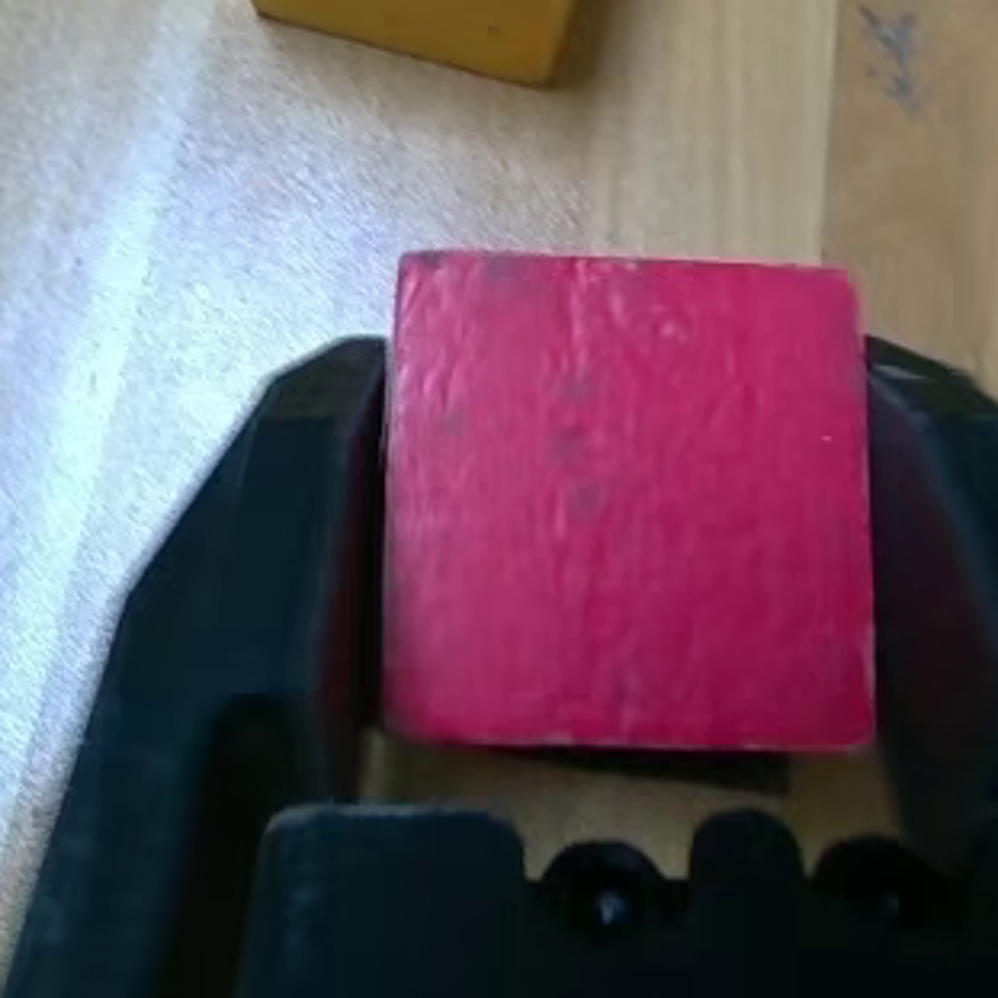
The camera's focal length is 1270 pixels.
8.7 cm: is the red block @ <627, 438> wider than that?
No.
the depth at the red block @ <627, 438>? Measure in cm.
10 cm.
